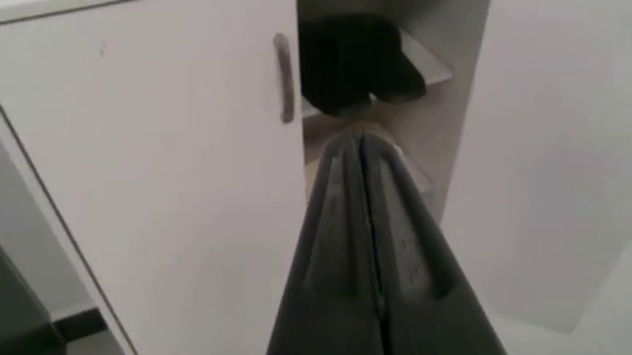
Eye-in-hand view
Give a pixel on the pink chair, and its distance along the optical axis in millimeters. Pink chair not visible.
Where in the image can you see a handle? column 284, row 79
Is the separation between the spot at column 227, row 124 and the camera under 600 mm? Yes.
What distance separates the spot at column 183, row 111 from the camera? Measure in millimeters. 350
